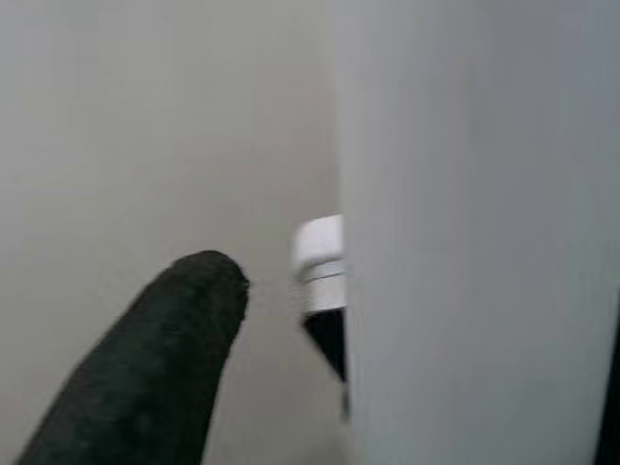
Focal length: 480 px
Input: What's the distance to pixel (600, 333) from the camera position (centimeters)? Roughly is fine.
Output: 6 cm
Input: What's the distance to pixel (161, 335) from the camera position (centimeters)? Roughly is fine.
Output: 7 cm
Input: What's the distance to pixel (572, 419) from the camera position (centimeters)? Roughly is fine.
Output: 6 cm
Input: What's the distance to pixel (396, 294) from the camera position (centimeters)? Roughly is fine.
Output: 6 cm
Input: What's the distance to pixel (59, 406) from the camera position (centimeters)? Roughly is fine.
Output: 6 cm
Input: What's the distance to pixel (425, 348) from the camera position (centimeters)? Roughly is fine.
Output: 6 cm
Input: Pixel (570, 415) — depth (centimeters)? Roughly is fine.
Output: 6 cm
